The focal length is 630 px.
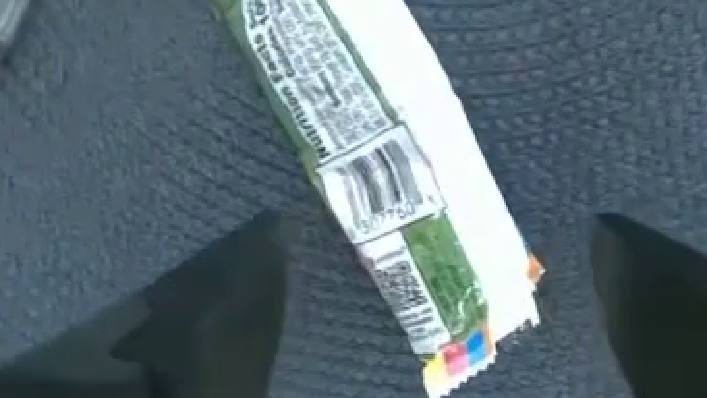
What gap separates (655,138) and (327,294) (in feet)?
0.291

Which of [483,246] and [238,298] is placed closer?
[238,298]

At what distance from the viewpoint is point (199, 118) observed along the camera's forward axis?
0.504ft

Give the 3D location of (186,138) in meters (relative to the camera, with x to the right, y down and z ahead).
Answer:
(-0.041, -0.015, 0.155)

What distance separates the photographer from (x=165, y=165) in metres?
0.157

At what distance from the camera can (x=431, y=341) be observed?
0.134 m

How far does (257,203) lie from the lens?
15.7 cm

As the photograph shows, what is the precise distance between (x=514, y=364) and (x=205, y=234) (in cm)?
8.5

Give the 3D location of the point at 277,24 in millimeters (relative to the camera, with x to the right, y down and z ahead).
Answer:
(-16, -36, 128)

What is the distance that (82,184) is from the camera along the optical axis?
16.0 cm

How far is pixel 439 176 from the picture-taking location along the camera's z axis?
126 millimetres

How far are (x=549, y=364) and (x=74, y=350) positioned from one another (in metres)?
0.127

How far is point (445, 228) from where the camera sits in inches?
5.06

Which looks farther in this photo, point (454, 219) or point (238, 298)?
point (454, 219)

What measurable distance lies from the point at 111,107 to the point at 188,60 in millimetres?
23

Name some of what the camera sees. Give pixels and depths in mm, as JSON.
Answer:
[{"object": "white-and-green bar", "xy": [327, 93], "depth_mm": 130}]

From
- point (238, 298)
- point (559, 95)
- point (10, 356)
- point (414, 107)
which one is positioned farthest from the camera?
point (10, 356)

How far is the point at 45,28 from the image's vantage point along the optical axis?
152 millimetres
